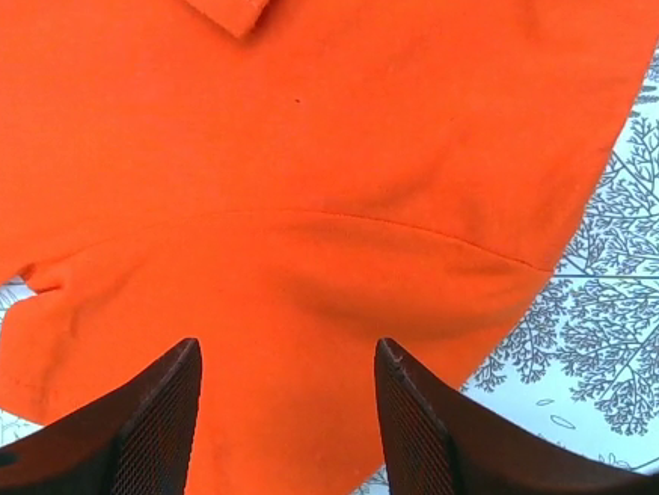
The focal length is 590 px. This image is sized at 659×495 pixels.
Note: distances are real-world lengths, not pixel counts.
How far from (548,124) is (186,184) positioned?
13.1cm

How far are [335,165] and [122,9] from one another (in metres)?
0.102

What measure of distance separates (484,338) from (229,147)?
4.60 inches

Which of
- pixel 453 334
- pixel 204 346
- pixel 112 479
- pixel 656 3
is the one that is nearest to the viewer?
pixel 112 479

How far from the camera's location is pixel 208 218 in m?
0.229

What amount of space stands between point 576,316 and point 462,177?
0.207 ft

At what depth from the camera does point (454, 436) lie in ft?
0.279

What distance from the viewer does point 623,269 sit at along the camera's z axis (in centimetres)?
20.5

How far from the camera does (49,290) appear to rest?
0.798ft

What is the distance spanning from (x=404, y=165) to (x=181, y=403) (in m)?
0.125

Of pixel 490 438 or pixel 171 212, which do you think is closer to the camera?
pixel 490 438

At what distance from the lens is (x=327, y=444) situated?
0.772 feet

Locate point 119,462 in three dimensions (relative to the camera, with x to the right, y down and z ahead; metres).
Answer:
(-0.028, 0.029, 0.077)

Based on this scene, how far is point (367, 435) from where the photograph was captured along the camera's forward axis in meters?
0.232

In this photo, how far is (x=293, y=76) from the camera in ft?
0.705

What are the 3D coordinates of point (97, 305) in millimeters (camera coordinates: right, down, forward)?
(-96, 24, 238)

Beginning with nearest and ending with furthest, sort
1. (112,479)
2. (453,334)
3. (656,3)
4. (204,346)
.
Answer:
(112,479) < (656,3) < (453,334) < (204,346)

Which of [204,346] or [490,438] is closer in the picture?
[490,438]

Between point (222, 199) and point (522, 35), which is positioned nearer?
point (522, 35)

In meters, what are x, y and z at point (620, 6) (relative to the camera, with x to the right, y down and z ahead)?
(0.088, -0.072, 0.187)

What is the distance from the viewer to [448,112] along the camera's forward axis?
206mm

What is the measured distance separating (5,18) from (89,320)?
12.7 centimetres

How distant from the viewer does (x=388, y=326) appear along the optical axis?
8.75 inches
